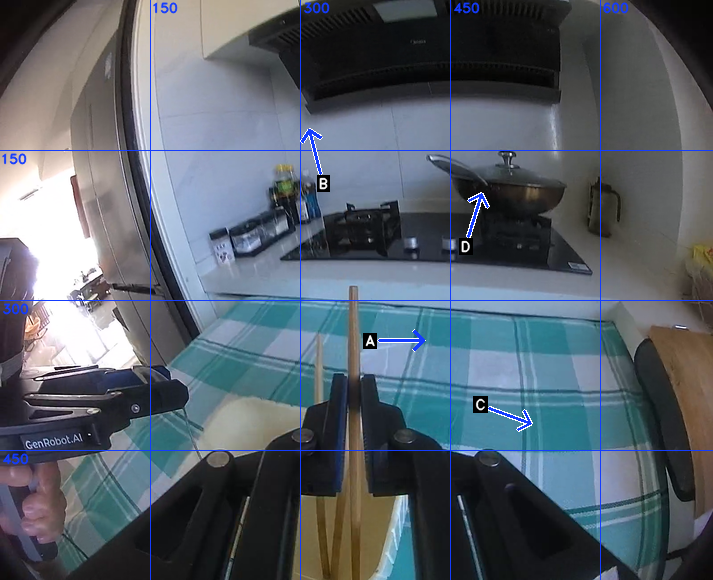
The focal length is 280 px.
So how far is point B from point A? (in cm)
roughly 95.6 cm
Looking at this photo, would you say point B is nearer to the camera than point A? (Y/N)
N
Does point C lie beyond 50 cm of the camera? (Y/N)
N
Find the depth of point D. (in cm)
roughly 52.9 cm
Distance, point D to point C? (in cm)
roughly 48.4 cm
